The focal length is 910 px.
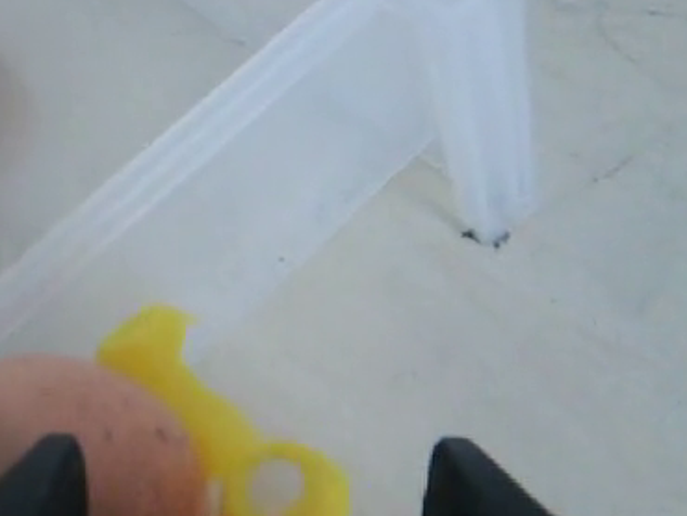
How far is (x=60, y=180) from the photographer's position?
0.259m

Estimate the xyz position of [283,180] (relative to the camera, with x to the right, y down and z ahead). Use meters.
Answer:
(-0.012, -0.016, 0.187)

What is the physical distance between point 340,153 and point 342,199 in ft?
0.056

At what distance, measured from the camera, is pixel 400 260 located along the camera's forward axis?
0.217 meters

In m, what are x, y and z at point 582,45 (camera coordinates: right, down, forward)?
(0.062, -0.056, 0.247)

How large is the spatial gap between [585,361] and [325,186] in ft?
0.214

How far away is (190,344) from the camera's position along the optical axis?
20.3 cm

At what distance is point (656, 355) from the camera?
7.57 inches

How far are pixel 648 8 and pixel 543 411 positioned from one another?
0.395 feet

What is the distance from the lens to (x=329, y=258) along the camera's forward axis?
22.0 cm

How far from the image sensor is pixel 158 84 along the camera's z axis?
273mm

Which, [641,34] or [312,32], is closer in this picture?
[312,32]

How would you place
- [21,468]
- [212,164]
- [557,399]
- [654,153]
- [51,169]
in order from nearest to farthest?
[21,468]
[212,164]
[557,399]
[654,153]
[51,169]

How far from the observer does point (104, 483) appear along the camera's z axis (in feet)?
0.426

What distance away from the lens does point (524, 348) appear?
198 millimetres

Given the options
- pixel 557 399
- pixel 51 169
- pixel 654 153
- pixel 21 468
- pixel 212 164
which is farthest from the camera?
pixel 51 169

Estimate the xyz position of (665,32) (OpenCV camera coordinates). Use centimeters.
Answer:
(8.2, -5.8, 24.3)

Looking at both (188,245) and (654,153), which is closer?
(188,245)

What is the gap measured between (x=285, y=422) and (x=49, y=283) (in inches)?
2.59

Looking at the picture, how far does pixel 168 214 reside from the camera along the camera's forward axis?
16.6cm

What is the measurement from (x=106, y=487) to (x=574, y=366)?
10.4cm

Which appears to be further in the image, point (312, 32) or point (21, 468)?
point (312, 32)
